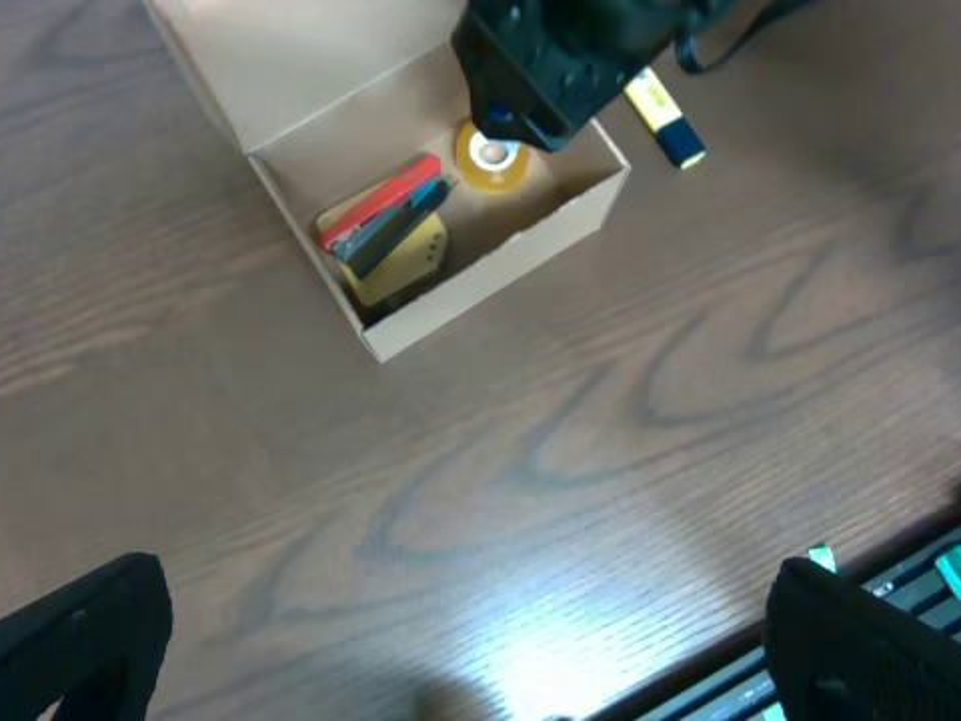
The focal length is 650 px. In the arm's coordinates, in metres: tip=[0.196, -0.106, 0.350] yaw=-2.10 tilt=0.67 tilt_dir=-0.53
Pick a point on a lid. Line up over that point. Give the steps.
Lid: at (285, 53)
Going straight down, the gripper lands at: (459, 519)
Offset right in the picture ≈ -0.114 m
Offset up in the picture ≈ 0.290 m
Picture right, in the arm's axes = (cos(yaw), sin(yaw)) = (cos(-2.10), sin(-2.10)) = (-0.505, -0.863)
Picture up, in the arm's axes = (-sin(yaw), cos(yaw)) = (0.863, -0.505)
Move = offset right × picture right + offset up × picture up = -0.114 × (-0.505, -0.863) + 0.290 × (0.863, -0.505) = (0.308, -0.048) m
New position = tip + move = (0.196, -0.106) + (0.308, -0.048) = (0.504, -0.154) m
Distance to move = √(0.308² + (-0.048)²) = 0.312 m
Already lined up (within 0.02 m)? 0.312 ≥ 0.02, so no
